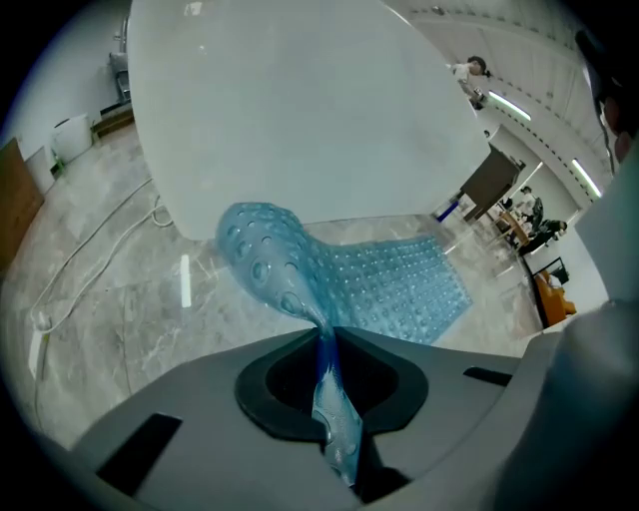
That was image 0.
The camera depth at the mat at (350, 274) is 425 millimetres.
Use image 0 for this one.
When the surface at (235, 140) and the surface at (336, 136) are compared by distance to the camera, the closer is the surface at (235, 140).
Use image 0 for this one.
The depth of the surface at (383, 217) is 654 millimetres.
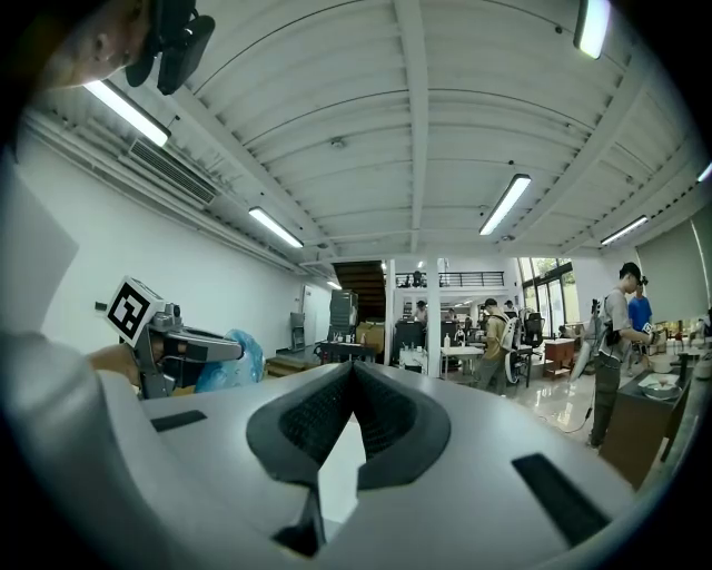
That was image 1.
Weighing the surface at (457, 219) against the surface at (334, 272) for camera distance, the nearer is the surface at (457, 219).
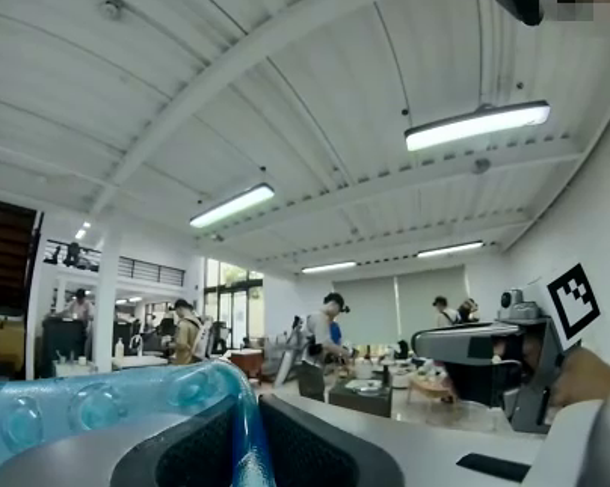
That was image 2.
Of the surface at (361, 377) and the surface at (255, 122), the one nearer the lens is the surface at (255, 122).
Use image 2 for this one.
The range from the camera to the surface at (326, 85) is 1549 millimetres.
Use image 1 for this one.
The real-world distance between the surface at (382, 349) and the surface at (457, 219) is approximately 2719 millimetres.
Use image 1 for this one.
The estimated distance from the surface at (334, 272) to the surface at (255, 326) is 2384 millimetres.
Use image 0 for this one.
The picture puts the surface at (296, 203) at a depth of 393 millimetres.
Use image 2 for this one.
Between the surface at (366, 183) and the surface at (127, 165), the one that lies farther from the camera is the surface at (366, 183).
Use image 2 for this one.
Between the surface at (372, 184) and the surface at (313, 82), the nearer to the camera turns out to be the surface at (313, 82).
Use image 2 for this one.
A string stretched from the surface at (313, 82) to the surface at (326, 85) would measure 102 millimetres.
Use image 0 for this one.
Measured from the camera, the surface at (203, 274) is 300 millimetres away.
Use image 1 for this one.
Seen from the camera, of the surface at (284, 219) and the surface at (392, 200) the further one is the surface at (284, 219).
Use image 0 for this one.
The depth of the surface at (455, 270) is 629 millimetres.
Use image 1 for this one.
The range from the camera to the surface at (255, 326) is 3253 millimetres.
